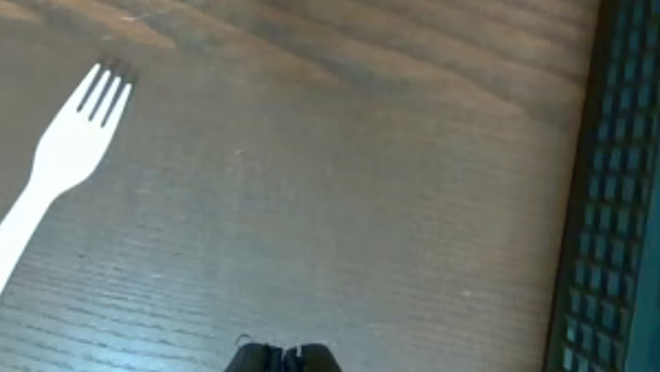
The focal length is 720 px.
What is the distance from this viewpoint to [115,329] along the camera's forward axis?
1.015 ft

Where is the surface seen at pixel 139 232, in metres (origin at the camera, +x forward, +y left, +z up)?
(0.310, 0.084, -0.020)

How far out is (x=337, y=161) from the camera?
32.2 centimetres

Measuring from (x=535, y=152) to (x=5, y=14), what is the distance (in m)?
0.246

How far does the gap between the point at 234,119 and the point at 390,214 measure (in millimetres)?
82

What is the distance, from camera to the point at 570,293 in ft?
1.047

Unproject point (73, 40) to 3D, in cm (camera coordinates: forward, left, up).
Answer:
(30.3, 11.3, 6.4)

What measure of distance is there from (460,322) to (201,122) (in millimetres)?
147

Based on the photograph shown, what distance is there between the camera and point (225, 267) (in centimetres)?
31.6

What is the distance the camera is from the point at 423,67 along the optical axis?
32.6 centimetres

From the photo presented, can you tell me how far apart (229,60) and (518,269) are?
0.528ft

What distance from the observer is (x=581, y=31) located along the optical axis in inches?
13.28

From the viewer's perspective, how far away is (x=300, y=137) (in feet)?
1.046

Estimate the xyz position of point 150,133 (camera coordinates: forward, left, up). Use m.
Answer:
(0.309, 0.079, 0.023)

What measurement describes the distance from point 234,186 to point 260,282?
0.044m

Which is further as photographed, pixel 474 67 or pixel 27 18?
pixel 474 67

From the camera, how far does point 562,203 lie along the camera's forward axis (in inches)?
13.30

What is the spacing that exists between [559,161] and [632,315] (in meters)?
0.096

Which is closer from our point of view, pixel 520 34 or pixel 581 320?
pixel 581 320

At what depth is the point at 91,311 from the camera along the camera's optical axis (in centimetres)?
30.8

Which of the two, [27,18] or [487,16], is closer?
[27,18]
